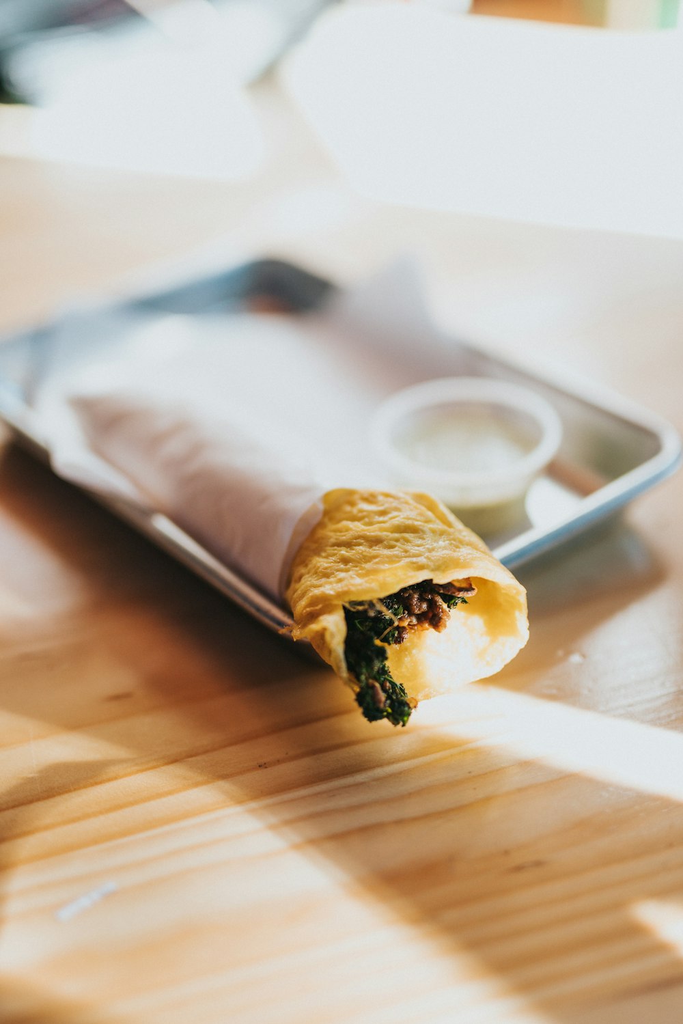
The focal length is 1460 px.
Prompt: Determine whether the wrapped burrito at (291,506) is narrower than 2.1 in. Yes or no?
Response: No.

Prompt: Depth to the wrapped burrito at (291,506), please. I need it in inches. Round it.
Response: I'd estimate 18 in.

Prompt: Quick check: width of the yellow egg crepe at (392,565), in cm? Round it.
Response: Around 6 cm, I'd say.

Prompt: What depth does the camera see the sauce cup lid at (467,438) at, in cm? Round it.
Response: About 53 cm.

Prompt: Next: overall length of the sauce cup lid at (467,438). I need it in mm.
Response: It measures roughly 68 mm.

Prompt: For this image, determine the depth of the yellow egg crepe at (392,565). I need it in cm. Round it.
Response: The yellow egg crepe at (392,565) sits about 42 cm away.

